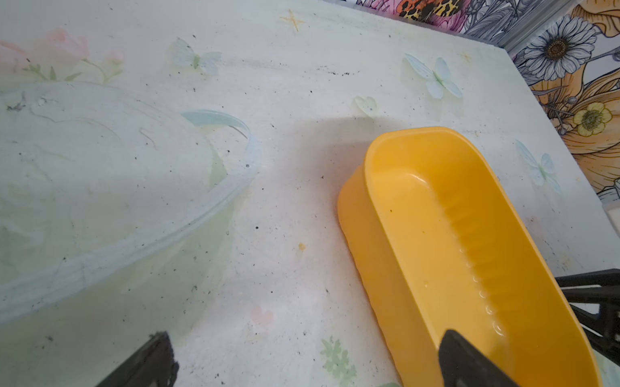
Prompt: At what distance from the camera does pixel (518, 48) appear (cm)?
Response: ~68.4 cm.

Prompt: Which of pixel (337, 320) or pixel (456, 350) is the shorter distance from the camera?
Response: Pixel (456, 350).

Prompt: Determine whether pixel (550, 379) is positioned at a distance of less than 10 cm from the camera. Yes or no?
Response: No.

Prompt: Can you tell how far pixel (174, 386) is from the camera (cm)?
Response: ~15.8 cm.

